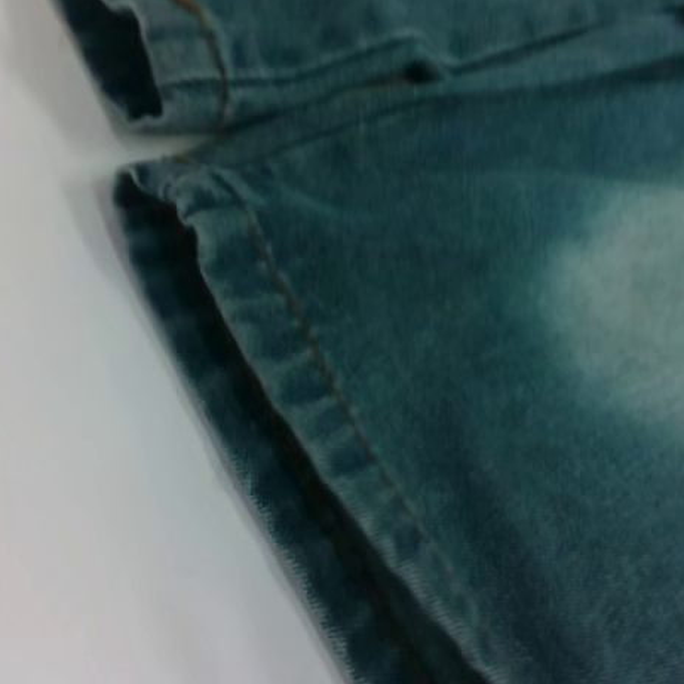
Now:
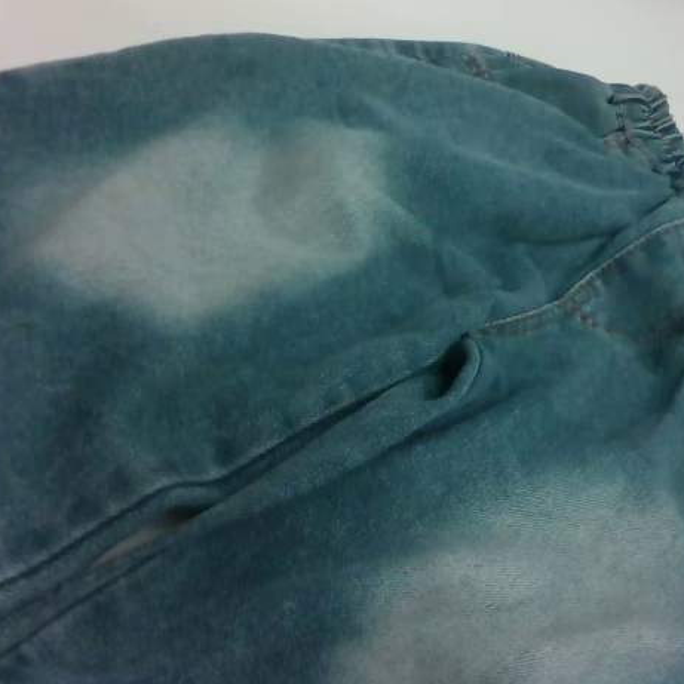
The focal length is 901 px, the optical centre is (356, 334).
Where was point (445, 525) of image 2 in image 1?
[674, 172]
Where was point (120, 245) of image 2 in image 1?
out of view
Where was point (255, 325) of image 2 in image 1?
out of view
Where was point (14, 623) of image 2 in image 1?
[259, 129]
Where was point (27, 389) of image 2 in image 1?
out of view
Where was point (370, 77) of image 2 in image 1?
out of view
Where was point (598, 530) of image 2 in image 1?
out of view
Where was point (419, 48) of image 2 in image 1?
out of view
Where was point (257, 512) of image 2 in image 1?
[500, 92]
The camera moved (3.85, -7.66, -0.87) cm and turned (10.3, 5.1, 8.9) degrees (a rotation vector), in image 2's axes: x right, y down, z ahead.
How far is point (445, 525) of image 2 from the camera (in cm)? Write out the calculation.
Same point in image 1: (674, 172)
Lens distortion: small
With the camera's turn undone = (674, 172) rotated by (-10.3, -5.1, -8.9) degrees = (566, 298)
Parallax in y = 298 - 525 = -227 px
Pixels from centre = 298 - 334 = -36 px
Depth = (focal length * move down - pixels from centre * move ahead) / parallax = (901 * (-7.66) - (-36) * (-0.87)) / (-227) = (-6901.66 - 31.32) / (-227) = -6932.98 / (-227) = 30.5 cm
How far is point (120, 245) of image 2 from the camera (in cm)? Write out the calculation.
Same point in image 1: out of view, so can't triangulate
Depth ~ 31.0 cm
